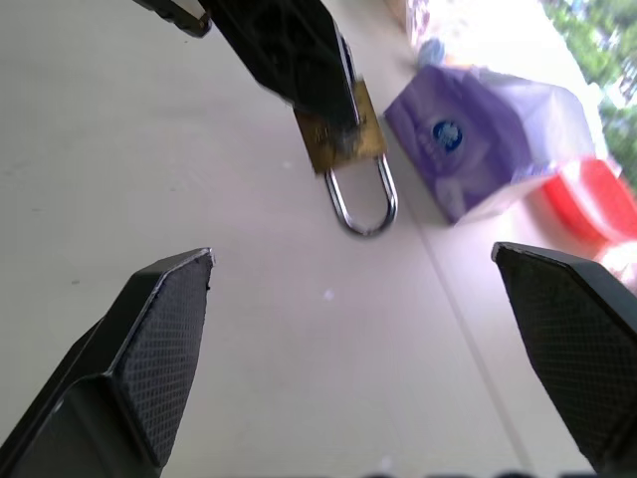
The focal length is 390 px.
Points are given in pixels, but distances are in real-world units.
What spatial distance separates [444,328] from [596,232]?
24.8 centimetres

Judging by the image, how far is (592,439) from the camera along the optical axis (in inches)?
2.64

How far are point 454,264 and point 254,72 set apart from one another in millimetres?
243

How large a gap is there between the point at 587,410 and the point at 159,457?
0.244 feet

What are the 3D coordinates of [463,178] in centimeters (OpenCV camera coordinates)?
(12.1, -4.8, 31.7)

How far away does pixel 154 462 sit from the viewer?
2.55 inches

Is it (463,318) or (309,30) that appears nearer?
(309,30)

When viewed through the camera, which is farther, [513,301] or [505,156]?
[505,156]

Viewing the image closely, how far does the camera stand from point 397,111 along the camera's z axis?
1.165 ft

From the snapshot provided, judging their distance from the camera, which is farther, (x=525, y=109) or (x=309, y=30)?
(x=525, y=109)

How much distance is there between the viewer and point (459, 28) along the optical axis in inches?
16.33

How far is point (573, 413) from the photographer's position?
0.072 metres

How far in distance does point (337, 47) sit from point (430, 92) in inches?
9.37

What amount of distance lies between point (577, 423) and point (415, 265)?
0.749ft

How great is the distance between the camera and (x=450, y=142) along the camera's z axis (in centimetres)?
32.0

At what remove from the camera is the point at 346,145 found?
0.448ft

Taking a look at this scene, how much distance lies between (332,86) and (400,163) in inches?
9.19

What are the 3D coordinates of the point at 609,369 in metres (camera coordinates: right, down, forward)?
(0.048, 0.021, 0.063)

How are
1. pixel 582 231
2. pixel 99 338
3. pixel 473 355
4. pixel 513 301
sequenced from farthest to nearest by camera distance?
pixel 582 231, pixel 473 355, pixel 513 301, pixel 99 338

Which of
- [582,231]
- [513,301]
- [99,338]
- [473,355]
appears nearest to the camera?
[99,338]

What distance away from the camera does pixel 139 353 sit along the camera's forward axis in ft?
0.204

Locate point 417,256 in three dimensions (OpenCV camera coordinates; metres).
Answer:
(0.080, 0.014, 0.302)

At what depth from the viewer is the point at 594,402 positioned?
0.066 m
